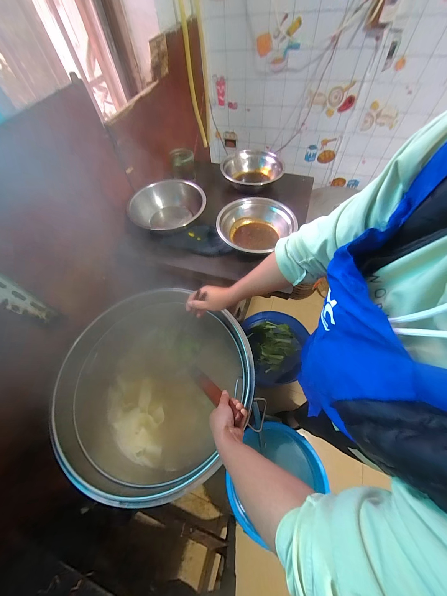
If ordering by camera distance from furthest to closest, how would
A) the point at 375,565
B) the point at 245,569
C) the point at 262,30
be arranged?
the point at 245,569 → the point at 262,30 → the point at 375,565

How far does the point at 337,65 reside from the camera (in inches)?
35.89

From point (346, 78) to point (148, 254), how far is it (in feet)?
3.794

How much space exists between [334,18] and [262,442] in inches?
67.52

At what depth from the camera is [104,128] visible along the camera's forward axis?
58.4cm

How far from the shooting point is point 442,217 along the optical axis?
177 millimetres

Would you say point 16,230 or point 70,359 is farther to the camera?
point 70,359

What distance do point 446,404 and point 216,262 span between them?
595mm

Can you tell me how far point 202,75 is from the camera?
3.450ft

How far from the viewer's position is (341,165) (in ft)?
4.072

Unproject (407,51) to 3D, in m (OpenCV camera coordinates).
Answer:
(0.696, -0.930, 0.814)

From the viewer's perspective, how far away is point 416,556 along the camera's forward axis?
148mm

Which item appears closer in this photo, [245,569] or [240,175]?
[240,175]

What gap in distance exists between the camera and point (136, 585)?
0.453m

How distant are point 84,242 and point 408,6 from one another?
1308 mm

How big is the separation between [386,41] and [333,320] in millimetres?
1216

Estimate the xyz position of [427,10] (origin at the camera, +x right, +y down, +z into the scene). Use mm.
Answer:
(678, -954, 715)

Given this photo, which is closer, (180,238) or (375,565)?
(375,565)

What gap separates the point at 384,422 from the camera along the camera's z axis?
180mm

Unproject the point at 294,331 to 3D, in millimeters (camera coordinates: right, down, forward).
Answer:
(378, 175, 1137)

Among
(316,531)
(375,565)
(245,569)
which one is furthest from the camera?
(245,569)

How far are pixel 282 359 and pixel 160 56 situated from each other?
1251mm

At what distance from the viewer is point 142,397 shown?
2.431 ft
